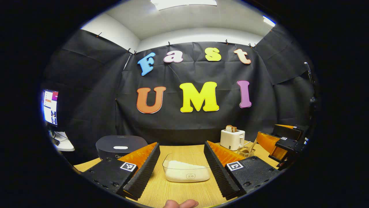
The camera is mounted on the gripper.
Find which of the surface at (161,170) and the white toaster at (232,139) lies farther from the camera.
The white toaster at (232,139)
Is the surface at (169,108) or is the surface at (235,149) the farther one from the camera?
The surface at (169,108)
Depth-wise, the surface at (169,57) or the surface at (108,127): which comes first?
The surface at (108,127)
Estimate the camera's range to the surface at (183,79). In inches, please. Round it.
Approx. 33 in
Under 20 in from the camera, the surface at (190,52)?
No
